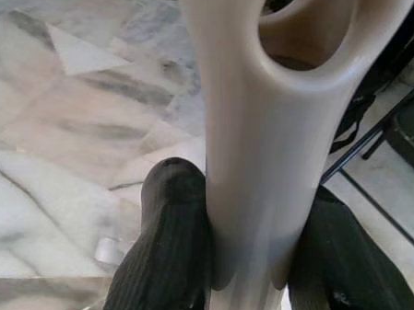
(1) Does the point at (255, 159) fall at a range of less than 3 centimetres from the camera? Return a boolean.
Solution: False
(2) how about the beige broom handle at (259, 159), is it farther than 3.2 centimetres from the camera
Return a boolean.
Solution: True
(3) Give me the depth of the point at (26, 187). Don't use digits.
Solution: Eighty-four centimetres.
